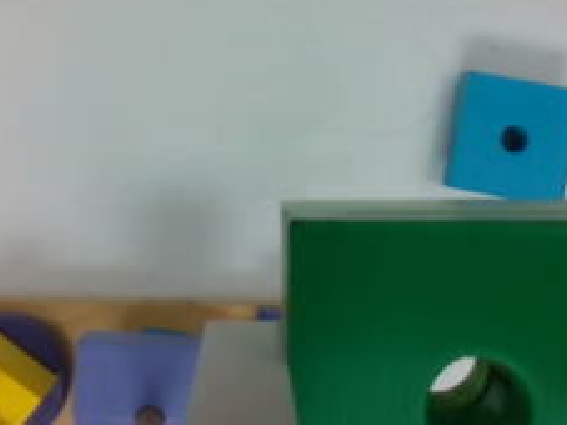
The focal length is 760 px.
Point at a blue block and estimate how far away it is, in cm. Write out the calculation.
Location: (513, 126)
Edge pixels: (503, 195), (521, 81)
Size in pixels = √((521 - 503)² + (195 - 81)²) = 115 px
True size ≈ 6.9 cm
Depth = focal length × true size / size in pixels = 760 × 6.9 / 115 = 45.6 cm
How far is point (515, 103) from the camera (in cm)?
45.9
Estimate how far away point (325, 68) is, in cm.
47.9
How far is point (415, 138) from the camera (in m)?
0.48
